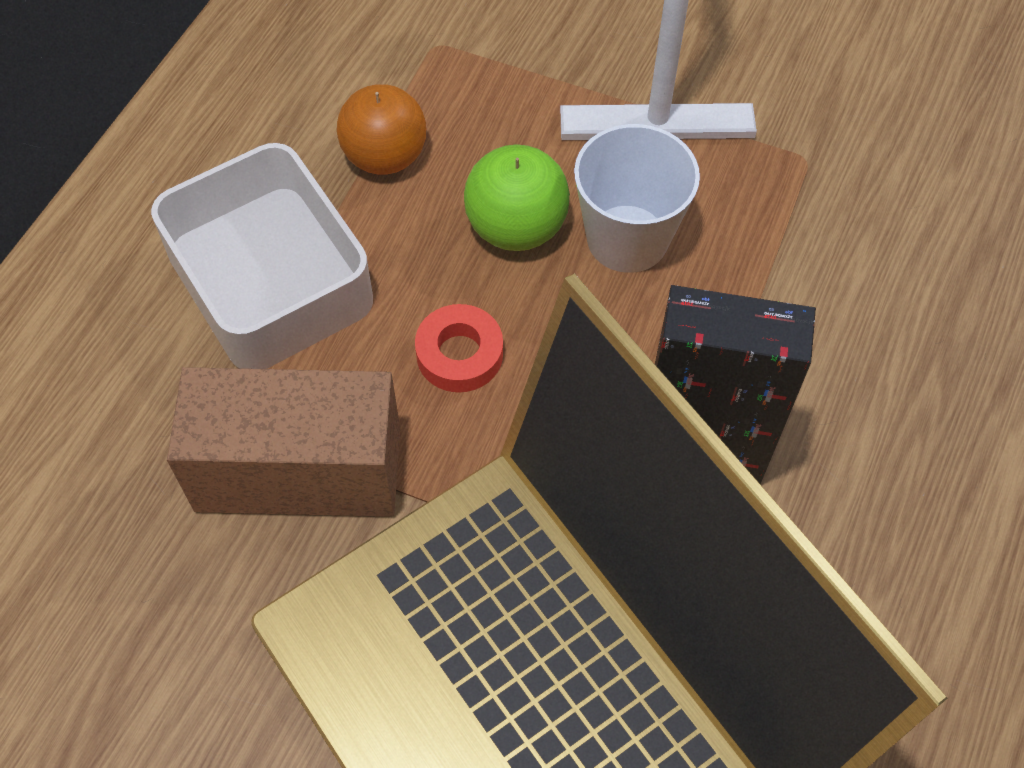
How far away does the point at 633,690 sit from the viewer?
0.85 metres

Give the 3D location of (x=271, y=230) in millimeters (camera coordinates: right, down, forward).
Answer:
(-190, -121, 1031)

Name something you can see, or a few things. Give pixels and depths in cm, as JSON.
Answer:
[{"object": "bin", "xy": [264, 255], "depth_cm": 101.9}, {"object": "cup", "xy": [634, 190], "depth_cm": 102.9}]

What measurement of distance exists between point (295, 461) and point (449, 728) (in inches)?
7.77

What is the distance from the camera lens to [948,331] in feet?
3.27

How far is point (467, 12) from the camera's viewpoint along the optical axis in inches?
45.29

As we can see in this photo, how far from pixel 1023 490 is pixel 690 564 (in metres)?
0.30

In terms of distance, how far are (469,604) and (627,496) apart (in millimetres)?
140

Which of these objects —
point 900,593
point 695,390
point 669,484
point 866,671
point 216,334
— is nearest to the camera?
point 866,671

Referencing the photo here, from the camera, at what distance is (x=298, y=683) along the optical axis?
0.85 meters

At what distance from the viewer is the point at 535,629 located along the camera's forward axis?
866 mm

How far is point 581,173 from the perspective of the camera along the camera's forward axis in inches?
38.29

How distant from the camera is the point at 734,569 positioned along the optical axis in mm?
752

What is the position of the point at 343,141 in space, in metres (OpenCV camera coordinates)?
(-0.132, -0.190, 1.025)

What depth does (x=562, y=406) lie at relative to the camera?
0.84m

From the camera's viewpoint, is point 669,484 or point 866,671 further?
point 669,484

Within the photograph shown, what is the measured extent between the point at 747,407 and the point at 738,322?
73mm

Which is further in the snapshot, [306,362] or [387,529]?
[306,362]
